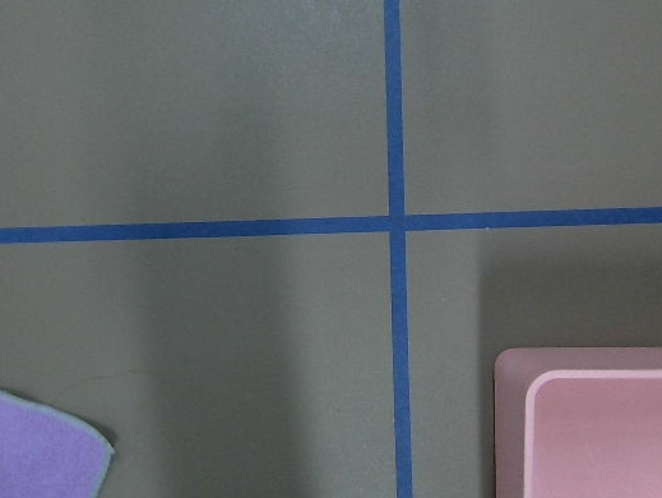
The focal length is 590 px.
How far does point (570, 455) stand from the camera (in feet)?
1.210

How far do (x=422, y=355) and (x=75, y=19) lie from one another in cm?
31.1

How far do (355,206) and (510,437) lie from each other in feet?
0.530

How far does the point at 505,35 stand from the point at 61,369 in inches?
14.02

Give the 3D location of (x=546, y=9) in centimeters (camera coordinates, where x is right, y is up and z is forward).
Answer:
(13.6, 15.1, 36.7)

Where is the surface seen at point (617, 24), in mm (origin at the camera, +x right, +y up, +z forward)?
(180, 141, 366)

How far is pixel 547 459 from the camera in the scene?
0.369 metres

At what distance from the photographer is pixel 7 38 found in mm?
381

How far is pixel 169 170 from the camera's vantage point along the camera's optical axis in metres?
0.379

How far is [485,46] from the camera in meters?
0.369

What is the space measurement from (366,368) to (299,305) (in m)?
0.058

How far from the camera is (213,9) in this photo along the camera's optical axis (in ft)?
1.231

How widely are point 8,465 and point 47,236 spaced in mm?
150

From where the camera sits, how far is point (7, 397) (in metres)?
0.384

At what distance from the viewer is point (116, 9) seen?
0.378 meters

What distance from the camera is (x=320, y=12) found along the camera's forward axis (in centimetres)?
37.3

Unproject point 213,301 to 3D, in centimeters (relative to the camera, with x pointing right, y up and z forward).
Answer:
(-7.5, -3.4, 38.0)

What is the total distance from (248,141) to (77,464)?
0.772ft
